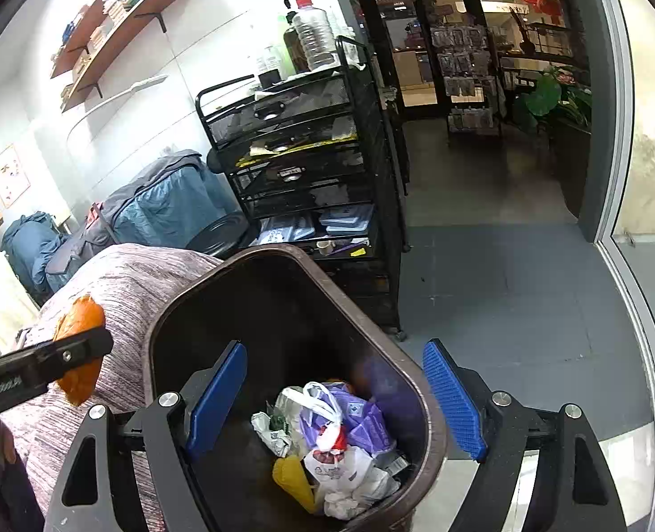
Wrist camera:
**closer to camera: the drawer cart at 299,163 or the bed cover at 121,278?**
the bed cover

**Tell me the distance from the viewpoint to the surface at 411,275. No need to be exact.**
111 centimeters

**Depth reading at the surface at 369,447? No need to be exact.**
28 centimeters

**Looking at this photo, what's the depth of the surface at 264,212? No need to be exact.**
69 centimeters

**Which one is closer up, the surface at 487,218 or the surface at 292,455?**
the surface at 292,455

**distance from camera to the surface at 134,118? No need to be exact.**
106 centimeters

